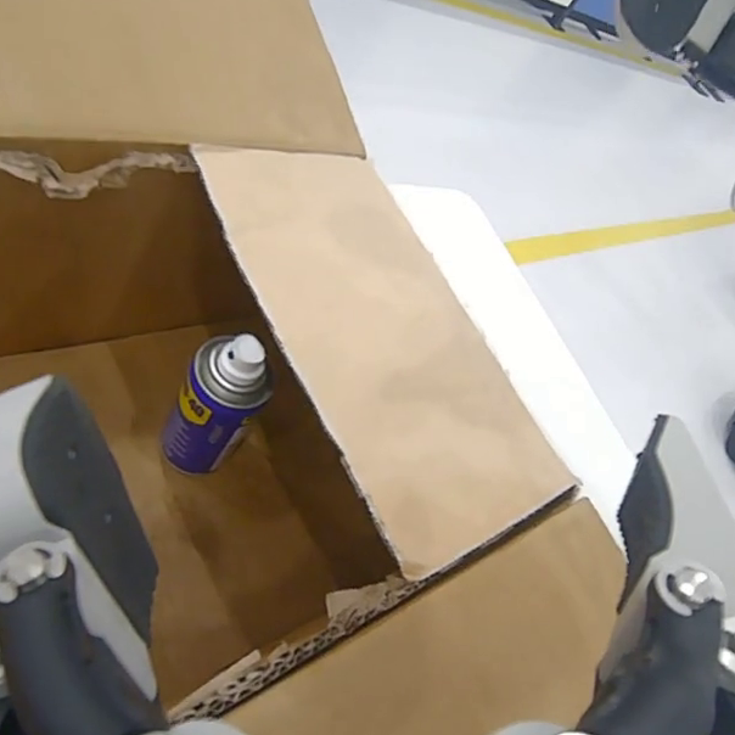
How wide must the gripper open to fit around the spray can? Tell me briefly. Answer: The physical width of the spray can comes out to 39 mm.
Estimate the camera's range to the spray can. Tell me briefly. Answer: Measured from the camera, the spray can is 292 mm away.
